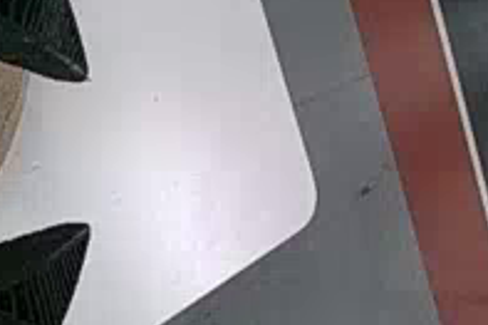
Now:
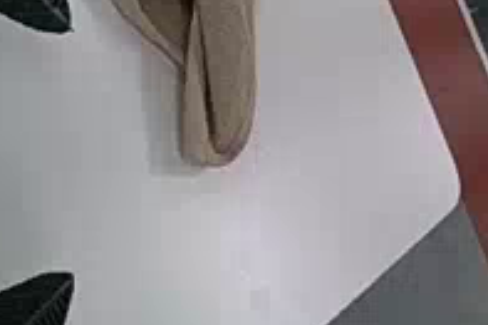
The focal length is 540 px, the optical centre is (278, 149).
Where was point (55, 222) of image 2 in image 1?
out of view
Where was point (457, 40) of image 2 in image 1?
[416, 14]
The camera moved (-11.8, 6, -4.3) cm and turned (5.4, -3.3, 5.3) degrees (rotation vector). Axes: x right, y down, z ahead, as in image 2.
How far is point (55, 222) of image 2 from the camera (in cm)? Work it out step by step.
In image 1: out of view, so can't triangulate
Depth by eye: about 27.4 cm
